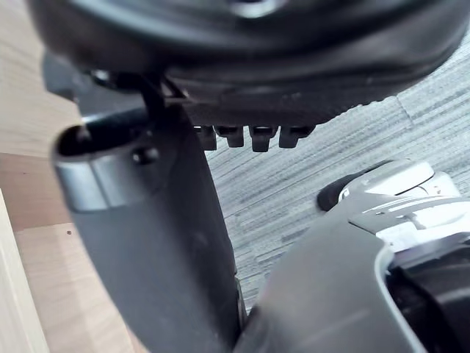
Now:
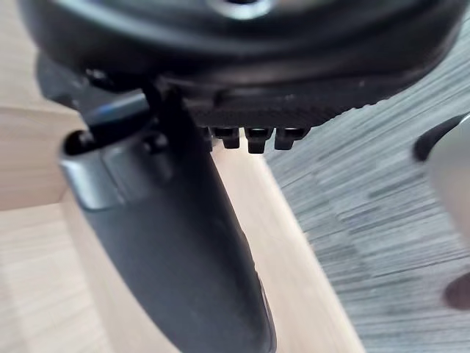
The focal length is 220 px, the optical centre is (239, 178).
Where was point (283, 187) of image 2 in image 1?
hidden
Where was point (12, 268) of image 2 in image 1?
out of view
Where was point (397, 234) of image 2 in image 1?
hidden
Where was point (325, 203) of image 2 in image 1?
[245, 245]
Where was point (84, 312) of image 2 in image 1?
out of view
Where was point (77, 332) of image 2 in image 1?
out of view
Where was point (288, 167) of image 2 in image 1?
hidden
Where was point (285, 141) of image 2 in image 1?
on the gripper
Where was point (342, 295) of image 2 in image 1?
hidden
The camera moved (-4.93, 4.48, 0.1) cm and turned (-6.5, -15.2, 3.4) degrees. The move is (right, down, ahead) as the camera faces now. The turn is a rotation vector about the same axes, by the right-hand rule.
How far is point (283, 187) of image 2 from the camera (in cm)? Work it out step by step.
Same point in image 1: hidden, so can't triangulate
Depth ≈ 69.7 cm
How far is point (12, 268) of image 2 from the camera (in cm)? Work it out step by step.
Same point in image 1: out of view, so can't triangulate
Depth ≈ 45.4 cm
